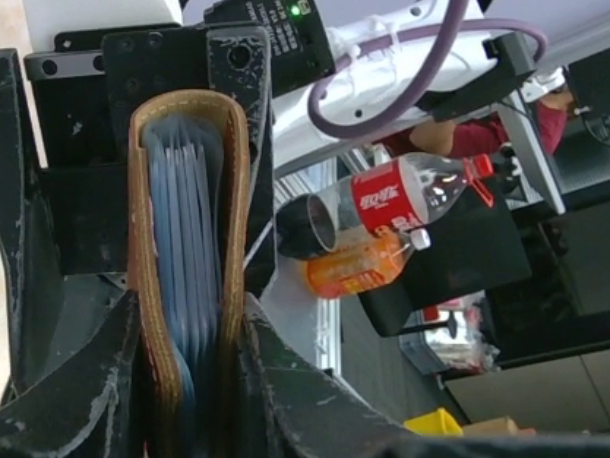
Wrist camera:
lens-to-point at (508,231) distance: 296 cm.
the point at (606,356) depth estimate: 454 cm.
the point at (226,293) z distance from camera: 12 cm.
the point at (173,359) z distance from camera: 11 cm.
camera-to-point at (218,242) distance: 12 cm.
